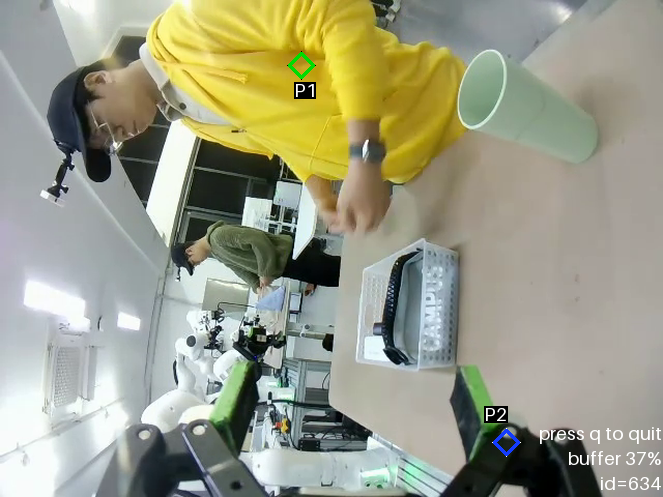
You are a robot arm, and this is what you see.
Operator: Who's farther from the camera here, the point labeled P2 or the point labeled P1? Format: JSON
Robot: {"answer": "point labeled P1"}
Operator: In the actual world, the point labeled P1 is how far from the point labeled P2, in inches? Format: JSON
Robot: {"answer_in": 23.9}
